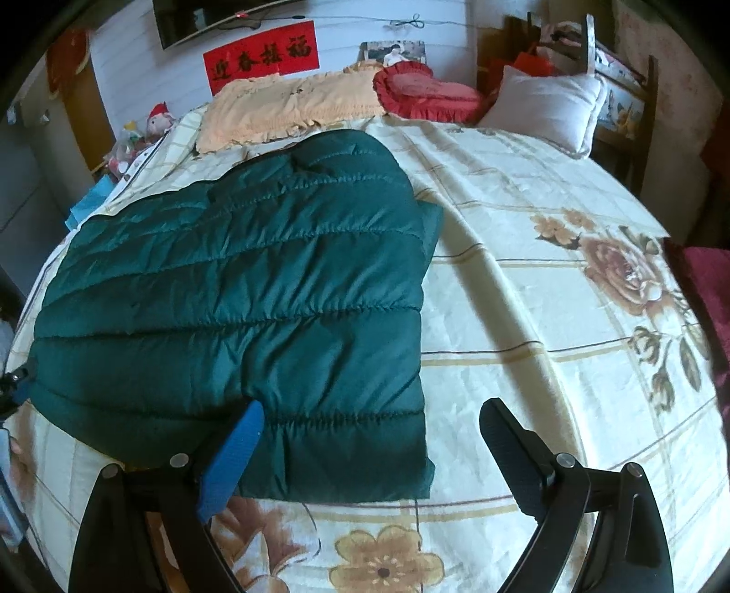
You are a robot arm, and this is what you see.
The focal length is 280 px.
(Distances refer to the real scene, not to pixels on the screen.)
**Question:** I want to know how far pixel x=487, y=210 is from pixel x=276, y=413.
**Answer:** about 289 millimetres

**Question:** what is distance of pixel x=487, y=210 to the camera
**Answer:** about 275 millimetres

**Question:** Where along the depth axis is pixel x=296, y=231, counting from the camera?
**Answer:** about 140 millimetres

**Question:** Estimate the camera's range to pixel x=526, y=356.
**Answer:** about 164 millimetres

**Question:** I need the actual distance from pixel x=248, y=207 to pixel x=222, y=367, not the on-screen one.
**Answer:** about 102 millimetres

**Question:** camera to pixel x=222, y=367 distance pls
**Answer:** about 115 millimetres

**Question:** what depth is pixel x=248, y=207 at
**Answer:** about 156 millimetres

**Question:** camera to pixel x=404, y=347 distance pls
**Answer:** about 121 millimetres

